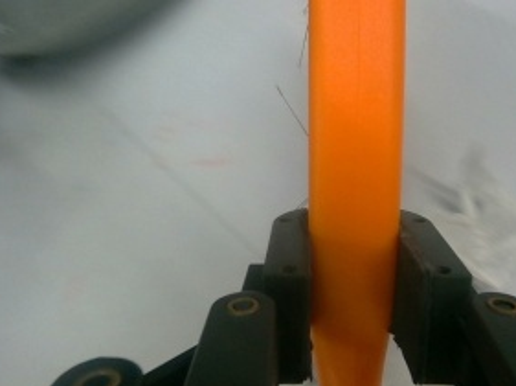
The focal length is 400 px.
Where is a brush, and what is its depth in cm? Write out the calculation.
Position in the image: (357, 138)
Edges: (309, 220), (399, 220)
Span in pixels = 399 - 309 = 90 px
Real span ~ 2.1 cm
Distance from the camera = focal length * real span / span in pixels = 400 * 2.1 / 90 = 9.3 cm
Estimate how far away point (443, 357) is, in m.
0.078
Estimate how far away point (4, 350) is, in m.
0.217
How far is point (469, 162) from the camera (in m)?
0.172
